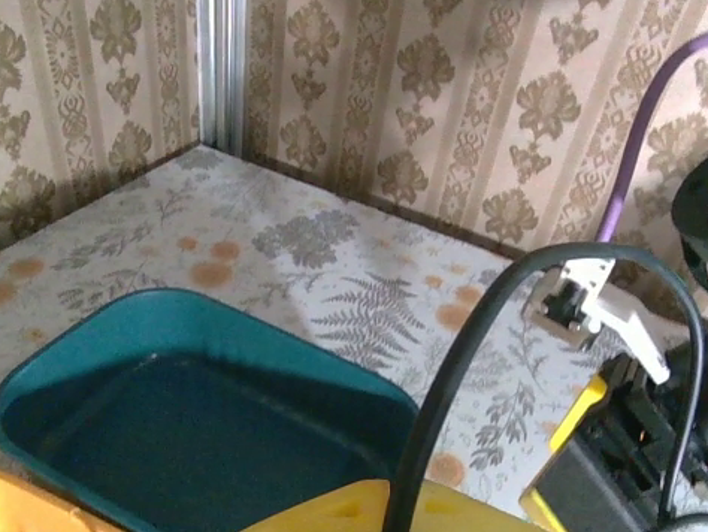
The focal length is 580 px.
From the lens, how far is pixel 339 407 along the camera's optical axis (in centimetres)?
41.2

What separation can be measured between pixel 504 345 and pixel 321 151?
0.368 meters

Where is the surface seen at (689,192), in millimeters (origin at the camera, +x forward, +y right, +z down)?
(241, 143, -31)

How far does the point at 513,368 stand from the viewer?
50.9 centimetres

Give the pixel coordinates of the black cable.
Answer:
[490,319]

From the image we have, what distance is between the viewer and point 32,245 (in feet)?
1.825

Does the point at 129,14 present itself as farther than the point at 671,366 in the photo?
Yes

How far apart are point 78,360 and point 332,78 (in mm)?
452

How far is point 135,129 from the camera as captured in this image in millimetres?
676

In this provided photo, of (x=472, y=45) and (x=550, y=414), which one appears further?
(x=472, y=45)

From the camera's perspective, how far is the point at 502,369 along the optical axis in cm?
50.8

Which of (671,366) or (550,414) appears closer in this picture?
(671,366)

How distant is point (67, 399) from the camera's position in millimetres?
395

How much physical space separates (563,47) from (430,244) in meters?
0.241

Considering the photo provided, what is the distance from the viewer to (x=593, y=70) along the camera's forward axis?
575 millimetres

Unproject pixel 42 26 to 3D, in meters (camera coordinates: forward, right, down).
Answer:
(0.529, -0.271, -0.209)

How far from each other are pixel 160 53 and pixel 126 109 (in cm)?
7.7

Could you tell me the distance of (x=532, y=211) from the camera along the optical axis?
2.216 ft
